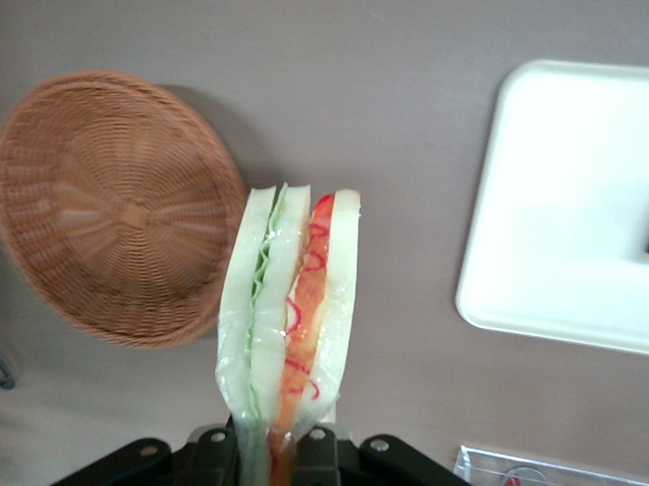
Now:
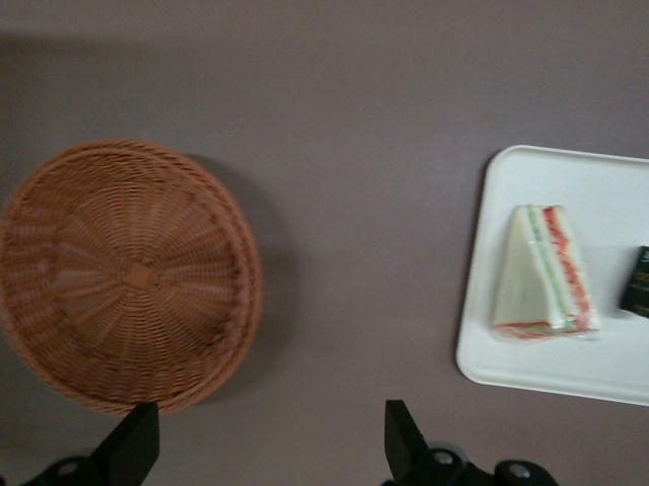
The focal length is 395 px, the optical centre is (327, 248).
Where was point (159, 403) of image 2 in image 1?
[160, 337]
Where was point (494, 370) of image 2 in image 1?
[496, 313]
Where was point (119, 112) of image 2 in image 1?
[94, 39]
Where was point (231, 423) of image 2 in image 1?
hidden
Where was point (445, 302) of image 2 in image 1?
[447, 242]
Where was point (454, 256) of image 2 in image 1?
[458, 193]
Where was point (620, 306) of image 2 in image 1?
[645, 249]
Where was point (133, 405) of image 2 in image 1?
[137, 338]
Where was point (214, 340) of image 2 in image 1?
[209, 278]
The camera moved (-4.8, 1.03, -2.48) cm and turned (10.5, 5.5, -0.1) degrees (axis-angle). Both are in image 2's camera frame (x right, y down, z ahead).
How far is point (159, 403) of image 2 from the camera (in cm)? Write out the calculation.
Same point in image 1: (160, 337)
Lens distortion: small
With the camera's turn undone = (160, 337) rotated by (-10.5, -5.5, 0.1) degrees = (100, 424)
Disparity in x = 100 - 159 = -59 px
Pixels from centre = 100 - 327 = -227 px
Depth = (focal length × move right - pixels from centre × move ahead) / disparity = (395 × (-4.8) - (-227) × (-2.48)) / (-59) = (-1896 - 562.96) / (-59) = -2458.96 / (-59) = 41.7 cm
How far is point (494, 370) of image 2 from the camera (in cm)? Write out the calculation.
Same point in image 1: (496, 313)
Lens distortion: small
With the camera's turn undone = (496, 313) rotated by (-10.5, -5.5, 0.1) degrees = (459, 387)
Disparity in x = 459 - 494 = -35 px
Pixels from centre = 459 - 327 = 132 px
Depth = (focal length × move right - pixels from centre × move ahead) / disparity = (395 × (-4.8) - 132 × (-2.48)) / (-35) = (-1896 - (-327.36)) / (-35) = -1568.64 / (-35) = 44.8 cm
